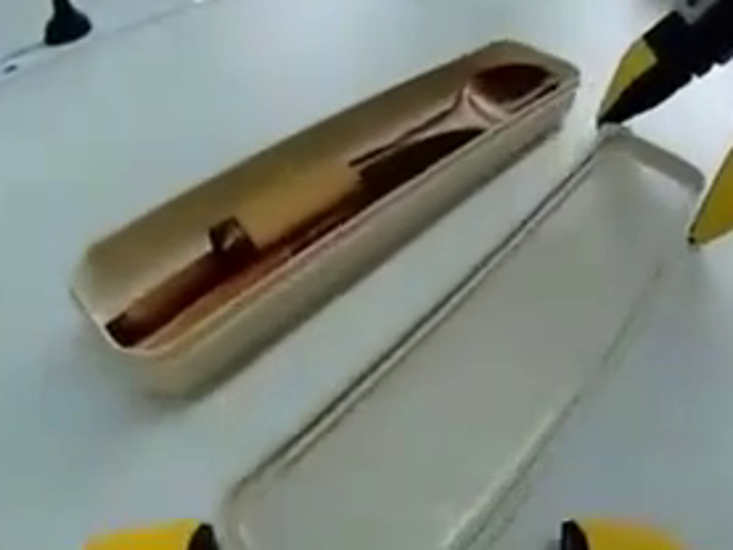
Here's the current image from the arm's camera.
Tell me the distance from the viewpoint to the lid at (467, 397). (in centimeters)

15.2 cm

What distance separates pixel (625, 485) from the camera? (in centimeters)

13.2 cm

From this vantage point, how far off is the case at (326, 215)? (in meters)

0.182 m

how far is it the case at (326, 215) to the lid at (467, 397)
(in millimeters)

74 mm

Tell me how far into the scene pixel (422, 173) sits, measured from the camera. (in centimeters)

19.9 cm

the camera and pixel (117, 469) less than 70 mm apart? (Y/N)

N

